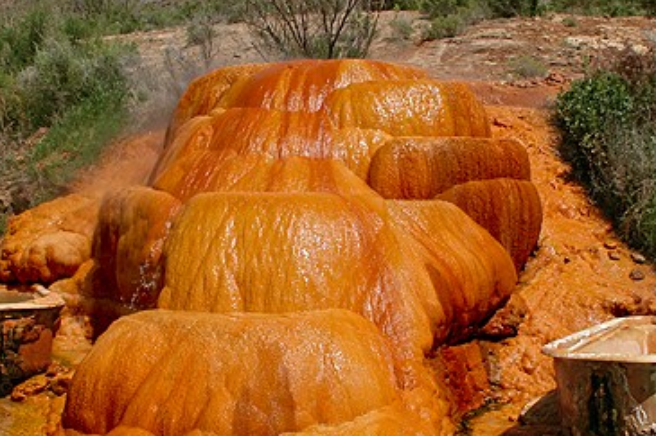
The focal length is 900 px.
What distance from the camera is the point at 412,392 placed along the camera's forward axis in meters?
5.88

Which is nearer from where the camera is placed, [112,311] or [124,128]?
[112,311]

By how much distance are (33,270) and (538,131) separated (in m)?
5.55

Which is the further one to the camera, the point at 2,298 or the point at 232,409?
the point at 2,298

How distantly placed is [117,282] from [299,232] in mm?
1949

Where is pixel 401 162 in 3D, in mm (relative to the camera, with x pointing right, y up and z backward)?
(607, 458, -7360)

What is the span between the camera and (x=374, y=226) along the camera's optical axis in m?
6.61

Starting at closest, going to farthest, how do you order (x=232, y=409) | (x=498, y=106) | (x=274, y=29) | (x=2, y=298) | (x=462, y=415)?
(x=232, y=409) → (x=462, y=415) → (x=2, y=298) → (x=498, y=106) → (x=274, y=29)

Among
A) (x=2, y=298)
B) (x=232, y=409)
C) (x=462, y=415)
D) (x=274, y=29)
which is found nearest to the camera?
(x=232, y=409)

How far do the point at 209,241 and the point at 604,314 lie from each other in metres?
3.48

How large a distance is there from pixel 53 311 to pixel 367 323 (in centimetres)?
264

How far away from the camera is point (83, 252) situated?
847 cm

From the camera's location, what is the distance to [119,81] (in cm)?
1259

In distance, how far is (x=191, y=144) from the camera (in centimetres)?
773

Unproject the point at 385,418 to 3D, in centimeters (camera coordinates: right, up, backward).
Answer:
(34, -120, -530)

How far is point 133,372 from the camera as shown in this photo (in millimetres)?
5652

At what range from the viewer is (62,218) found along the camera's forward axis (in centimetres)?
930

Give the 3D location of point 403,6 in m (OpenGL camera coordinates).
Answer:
(1.71, 4.79, -20.26)

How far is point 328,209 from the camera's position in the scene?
6.54m

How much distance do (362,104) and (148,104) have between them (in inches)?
176

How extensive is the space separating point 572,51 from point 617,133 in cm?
421

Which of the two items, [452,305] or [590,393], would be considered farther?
[452,305]

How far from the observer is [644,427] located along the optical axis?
5290 millimetres
